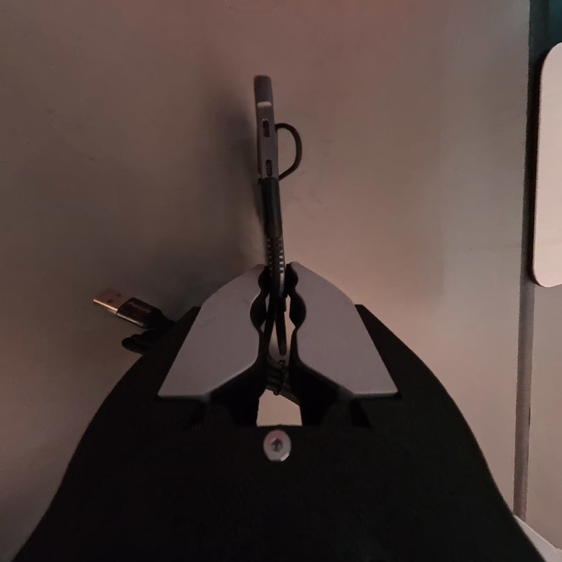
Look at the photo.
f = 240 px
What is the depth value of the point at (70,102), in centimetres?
about 12.4 centimetres
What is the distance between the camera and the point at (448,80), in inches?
about 7.4 inches
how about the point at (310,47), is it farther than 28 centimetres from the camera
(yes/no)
no
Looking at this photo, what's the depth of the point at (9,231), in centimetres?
about 12.3 centimetres
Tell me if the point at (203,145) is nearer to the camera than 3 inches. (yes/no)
no
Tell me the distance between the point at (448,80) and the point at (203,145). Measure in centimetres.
about 20.0 centimetres
